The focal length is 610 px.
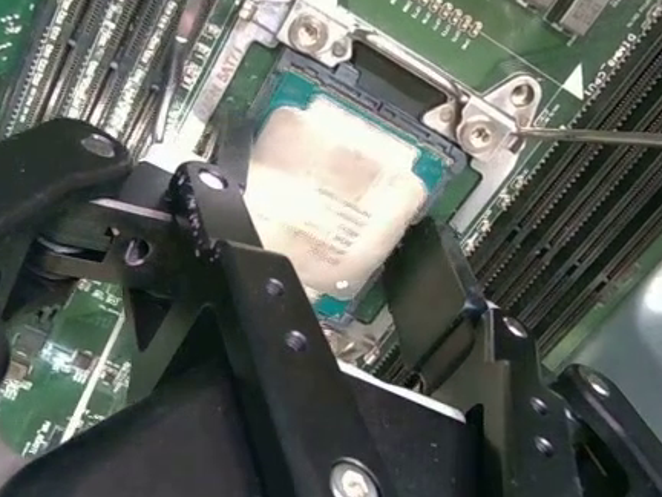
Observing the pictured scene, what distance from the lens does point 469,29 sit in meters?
0.14

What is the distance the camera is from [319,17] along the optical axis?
131mm

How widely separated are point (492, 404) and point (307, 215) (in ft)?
0.22

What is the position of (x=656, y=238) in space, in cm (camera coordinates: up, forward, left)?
(0.3, 16.8, -8.7)

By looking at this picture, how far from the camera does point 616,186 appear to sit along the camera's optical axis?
0.16 m

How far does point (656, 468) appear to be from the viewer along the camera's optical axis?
3.97 inches

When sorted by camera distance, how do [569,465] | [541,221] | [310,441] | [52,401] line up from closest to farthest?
[310,441] < [569,465] < [541,221] < [52,401]

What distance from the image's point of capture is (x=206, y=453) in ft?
0.21

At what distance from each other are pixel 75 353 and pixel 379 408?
0.404ft

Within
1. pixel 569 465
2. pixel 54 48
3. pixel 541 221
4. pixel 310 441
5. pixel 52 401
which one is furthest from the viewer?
pixel 52 401

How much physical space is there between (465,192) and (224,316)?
0.09 metres

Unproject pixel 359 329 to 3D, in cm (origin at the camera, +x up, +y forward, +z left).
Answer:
(-2.3, 17.4, -0.8)

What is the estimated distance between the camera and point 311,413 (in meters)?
0.07

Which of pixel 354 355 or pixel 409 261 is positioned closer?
pixel 409 261

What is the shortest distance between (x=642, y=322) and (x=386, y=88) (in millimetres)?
97

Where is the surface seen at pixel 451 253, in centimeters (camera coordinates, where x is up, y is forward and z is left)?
(-0.1, 13.8, -2.7)

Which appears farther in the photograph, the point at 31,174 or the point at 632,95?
the point at 632,95

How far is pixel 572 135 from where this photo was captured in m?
0.15

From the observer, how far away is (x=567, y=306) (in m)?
0.17

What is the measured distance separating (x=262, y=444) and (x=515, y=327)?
0.234ft

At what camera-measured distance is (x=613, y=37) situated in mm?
142

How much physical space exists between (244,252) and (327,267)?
0.212 feet
